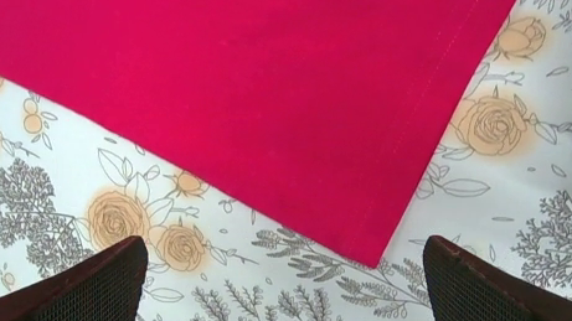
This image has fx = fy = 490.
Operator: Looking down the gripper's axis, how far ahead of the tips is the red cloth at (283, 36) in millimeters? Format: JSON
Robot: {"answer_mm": 125}
